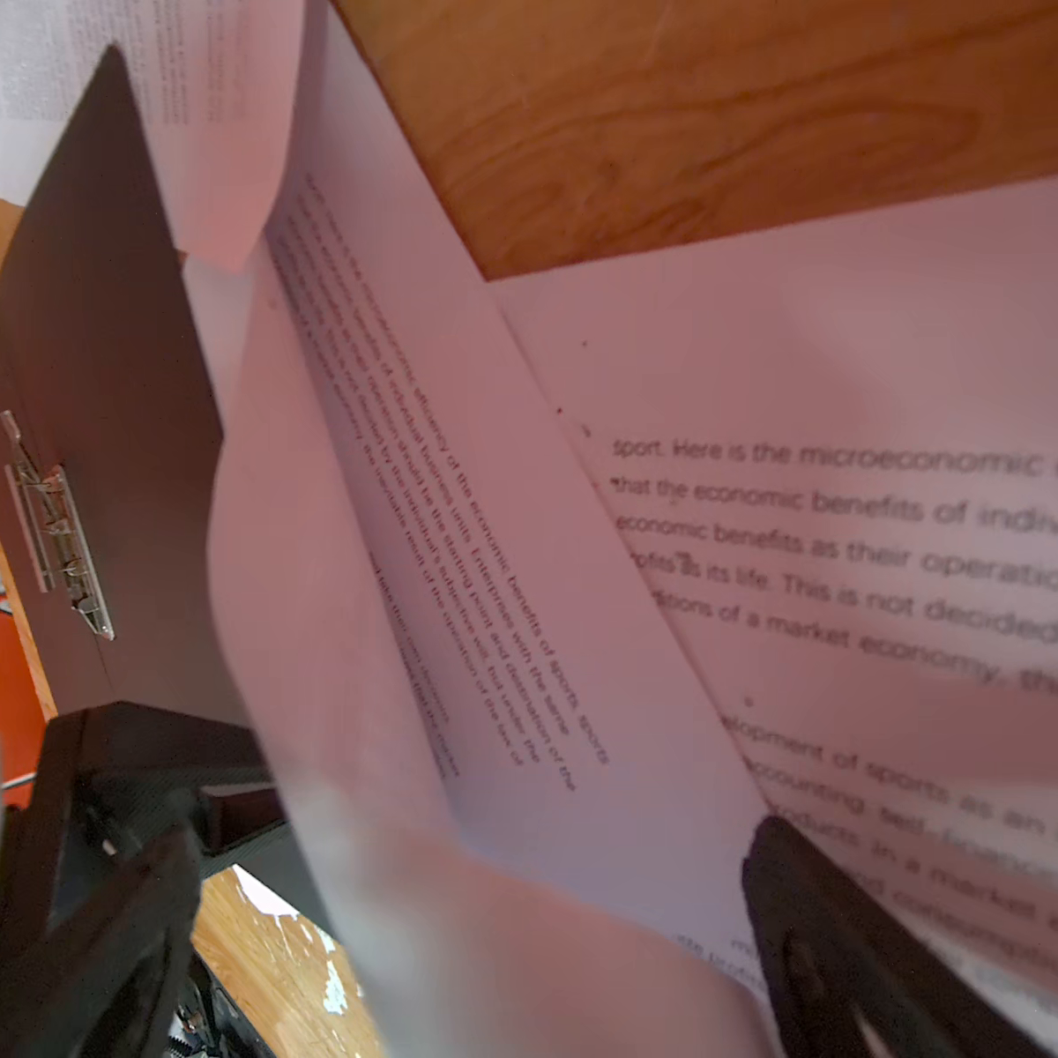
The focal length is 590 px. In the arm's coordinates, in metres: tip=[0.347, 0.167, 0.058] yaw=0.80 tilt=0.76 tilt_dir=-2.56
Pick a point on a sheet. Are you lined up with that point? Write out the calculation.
Sheet: at (957, 438)
Where the gripper would land if lowered vertically: (606, 723)
Gap right in the picture ~ 0.045 m
Gap up in the picture ~ 0.062 m
Picture right, in the arm's axes = (cos(yaw), sin(yaw)) = (cos(0.80), sin(0.80)) = (0.697, 0.717)
Picture up, in the arm's axes = (-sin(yaw), cos(yaw)) = (-0.717, 0.697)
Move = gap right * picture right + gap up * picture up = 0.045 * (0.697, 0.717) + 0.062 * (-0.717, 0.697) = (-0.013, 0.075) m
Target = tip + move = (0.347, 0.167) + (-0.013, 0.075) = (0.334, 0.242) m
Length of the move = sqrt((-0.013)**2 + 0.075**2) = 0.076 m
Lined up (within 0.02 m)? 0.076 >= 0.02, so no
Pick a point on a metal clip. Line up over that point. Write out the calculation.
Metal clip: at (46, 509)
Where the gripper would land if lowered vertically: (606, 723)
Gap right in the picture ~ -0.395 m
Gap up in the picture ~ -0.038 m (as if seen from straight overhead; perspective puts the point's pixel above the landing spot)
Picture right, in the arm's axes = (cos(yaw), sin(yaw)) = (cos(0.80), sin(0.80)) = (0.697, 0.717)
Picture up, in the arm's axes = (-sin(yaw), cos(yaw)) = (-0.717, 0.697)
Move = gap right * picture right + gap up * picture up = -0.395 * (0.697, 0.717) + (-0.038) * (-0.717, 0.697) = (-0.248, -0.310) m
Target = tip + move = (0.347, 0.167) + (-0.248, -0.310) = (0.099, -0.143) m
Length of the move = sqrt((-0.248)**2 + (-0.310)**2) = 0.397 m
Lined up to begin with (within 0.02 m)? 0.397 >= 0.02, so no
